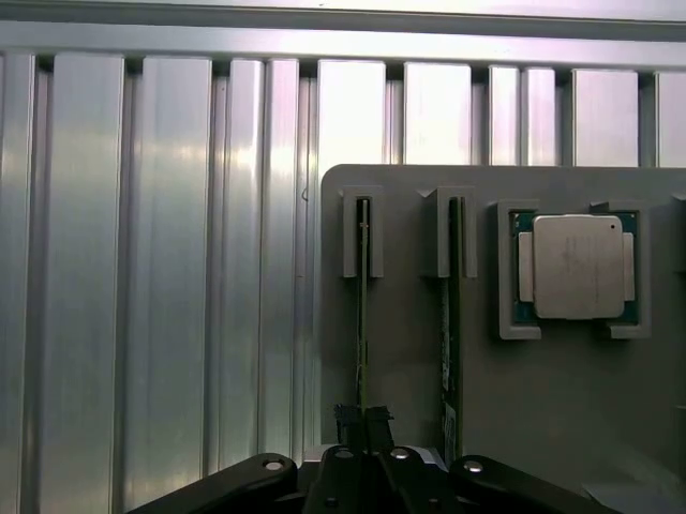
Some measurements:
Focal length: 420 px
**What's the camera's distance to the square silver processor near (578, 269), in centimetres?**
17.2cm

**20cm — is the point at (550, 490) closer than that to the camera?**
Yes

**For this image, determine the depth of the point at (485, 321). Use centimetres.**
18.3cm

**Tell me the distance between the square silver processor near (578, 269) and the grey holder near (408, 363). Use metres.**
0.080m

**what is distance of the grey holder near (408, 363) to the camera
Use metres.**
0.182m

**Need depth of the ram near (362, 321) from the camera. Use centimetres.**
16.4cm

